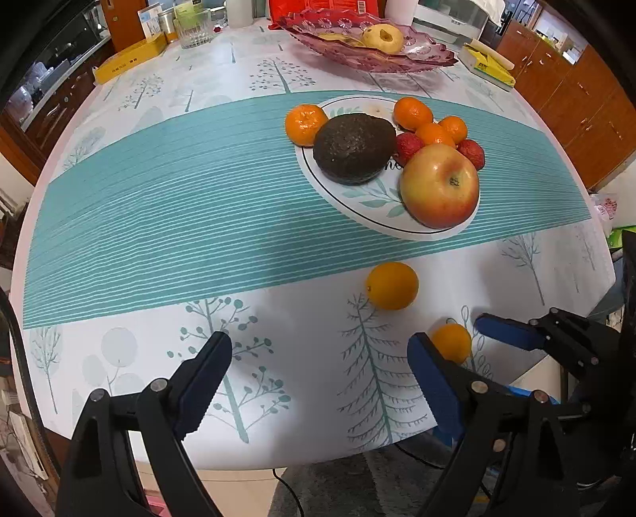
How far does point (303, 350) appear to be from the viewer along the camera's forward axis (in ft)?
0.517

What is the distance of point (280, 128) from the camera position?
0.714ft

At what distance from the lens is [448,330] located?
0.148 meters

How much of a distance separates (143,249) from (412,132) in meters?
0.296

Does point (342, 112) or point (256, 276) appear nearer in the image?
point (256, 276)

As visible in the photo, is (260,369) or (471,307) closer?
(260,369)

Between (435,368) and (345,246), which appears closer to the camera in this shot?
(435,368)

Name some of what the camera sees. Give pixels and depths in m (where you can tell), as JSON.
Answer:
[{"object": "white plate", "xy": [357, 214], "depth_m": 0.191}, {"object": "apple", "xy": [439, 186], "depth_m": 0.151}, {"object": "pink glass bowl", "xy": [369, 59]}, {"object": "yellow box", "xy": [129, 64]}, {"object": "dark avocado", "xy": [353, 146], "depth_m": 0.155}]

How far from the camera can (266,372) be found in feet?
0.497

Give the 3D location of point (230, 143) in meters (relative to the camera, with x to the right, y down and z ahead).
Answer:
(-0.085, -0.125, 0.208)

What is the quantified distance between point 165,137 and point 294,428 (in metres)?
0.311

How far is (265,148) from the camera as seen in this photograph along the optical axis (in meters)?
0.207

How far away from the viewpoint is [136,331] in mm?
149

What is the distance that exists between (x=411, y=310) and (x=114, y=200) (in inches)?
11.78

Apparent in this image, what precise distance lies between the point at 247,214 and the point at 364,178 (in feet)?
0.313

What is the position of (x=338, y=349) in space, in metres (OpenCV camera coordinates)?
(0.015, 0.054, 0.160)

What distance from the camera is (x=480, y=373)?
0.516 feet

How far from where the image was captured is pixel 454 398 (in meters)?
0.064
